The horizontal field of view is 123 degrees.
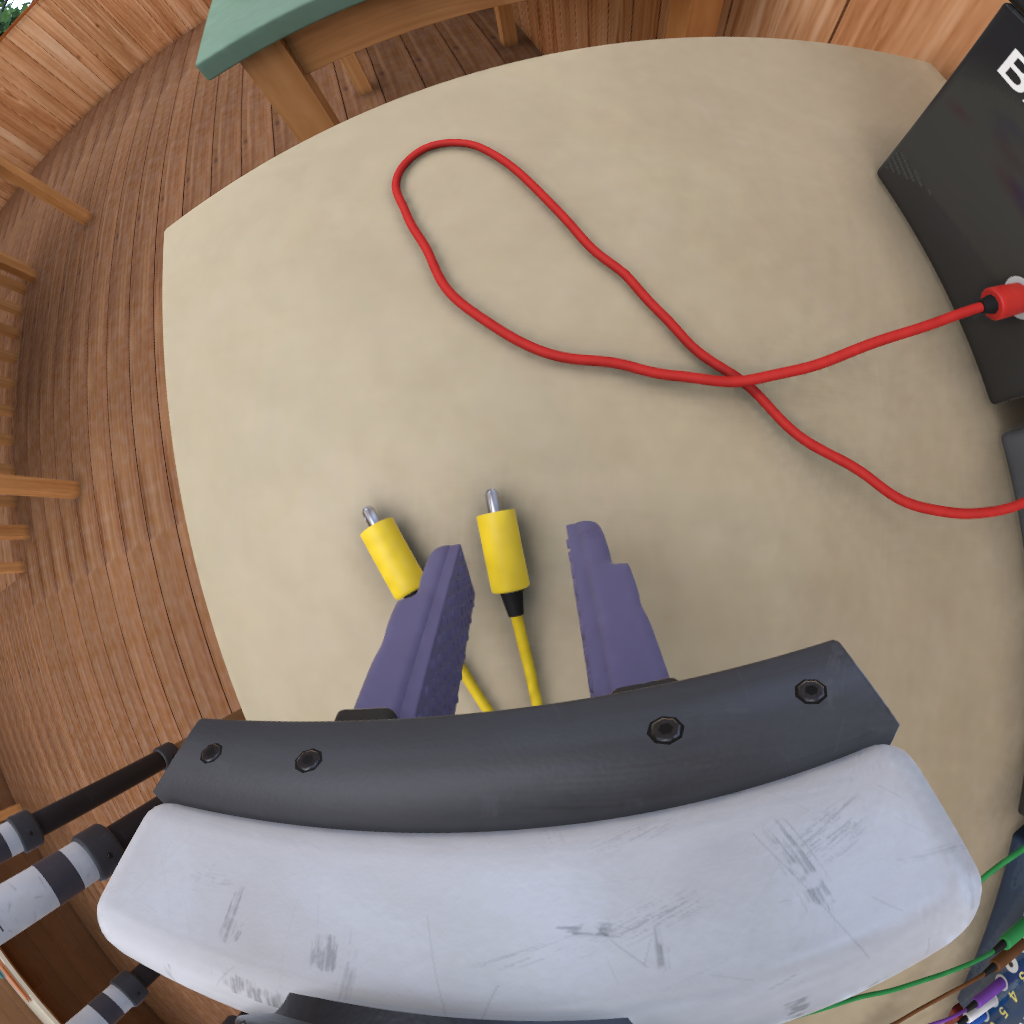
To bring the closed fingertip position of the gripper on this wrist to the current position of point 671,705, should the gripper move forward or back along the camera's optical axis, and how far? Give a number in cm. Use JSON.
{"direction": "back", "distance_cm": 9.5}

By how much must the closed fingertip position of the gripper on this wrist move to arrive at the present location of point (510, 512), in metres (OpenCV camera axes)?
(-0.003, -0.015, 0.025)

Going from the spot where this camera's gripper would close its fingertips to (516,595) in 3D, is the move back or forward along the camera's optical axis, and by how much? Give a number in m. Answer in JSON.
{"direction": "forward", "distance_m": 0.024}

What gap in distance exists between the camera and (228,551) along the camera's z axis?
0.203m

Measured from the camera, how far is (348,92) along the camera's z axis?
1.144 meters

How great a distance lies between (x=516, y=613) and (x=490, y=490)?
47 millimetres

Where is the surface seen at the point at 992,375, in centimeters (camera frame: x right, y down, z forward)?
(25.2, -7.2, 15.0)

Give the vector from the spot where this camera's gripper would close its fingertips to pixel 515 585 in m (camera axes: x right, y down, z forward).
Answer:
(-0.001, 0.011, 0.021)

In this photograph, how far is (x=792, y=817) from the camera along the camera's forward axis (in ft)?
0.119

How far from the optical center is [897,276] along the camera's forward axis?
0.169 m

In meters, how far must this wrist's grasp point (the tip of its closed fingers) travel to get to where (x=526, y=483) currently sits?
0.045

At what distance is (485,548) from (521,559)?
0.046 ft

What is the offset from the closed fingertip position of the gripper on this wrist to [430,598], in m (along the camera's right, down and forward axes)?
(-0.023, 0.007, -0.032)

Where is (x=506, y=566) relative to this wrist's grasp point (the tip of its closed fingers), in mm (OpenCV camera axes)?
(-4, 4, 21)

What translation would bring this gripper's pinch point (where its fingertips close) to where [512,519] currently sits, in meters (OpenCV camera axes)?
(-0.002, -0.013, 0.025)

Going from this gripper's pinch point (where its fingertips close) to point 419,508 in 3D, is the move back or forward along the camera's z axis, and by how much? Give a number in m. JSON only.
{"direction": "forward", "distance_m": 0.041}

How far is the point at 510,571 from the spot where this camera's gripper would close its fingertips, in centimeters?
2.2

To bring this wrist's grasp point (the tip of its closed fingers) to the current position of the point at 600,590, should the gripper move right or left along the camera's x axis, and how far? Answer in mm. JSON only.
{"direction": "right", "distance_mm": 18}

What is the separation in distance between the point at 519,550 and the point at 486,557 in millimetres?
13

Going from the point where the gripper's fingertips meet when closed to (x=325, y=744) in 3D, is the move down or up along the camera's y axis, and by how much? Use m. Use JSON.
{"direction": "down", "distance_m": 0.019}
